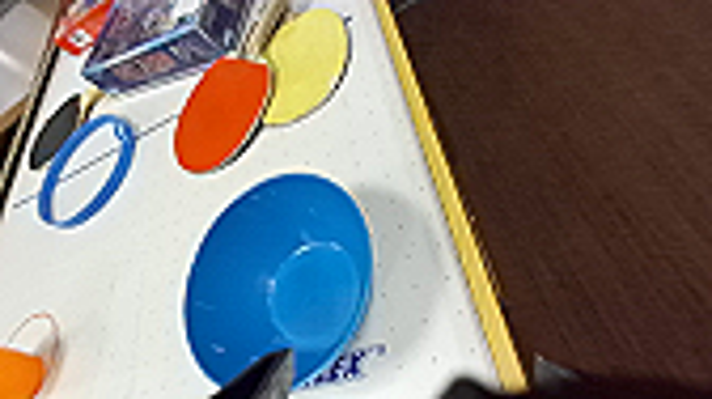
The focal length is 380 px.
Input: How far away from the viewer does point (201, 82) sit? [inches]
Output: 20in.
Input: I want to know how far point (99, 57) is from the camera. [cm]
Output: It's about 60cm away.
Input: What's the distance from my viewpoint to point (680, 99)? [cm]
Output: 94cm from the camera.
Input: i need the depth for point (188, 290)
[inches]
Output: It's roughly 11in from the lens.
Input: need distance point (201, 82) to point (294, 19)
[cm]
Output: About 15cm.
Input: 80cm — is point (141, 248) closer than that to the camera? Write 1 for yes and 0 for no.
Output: 1
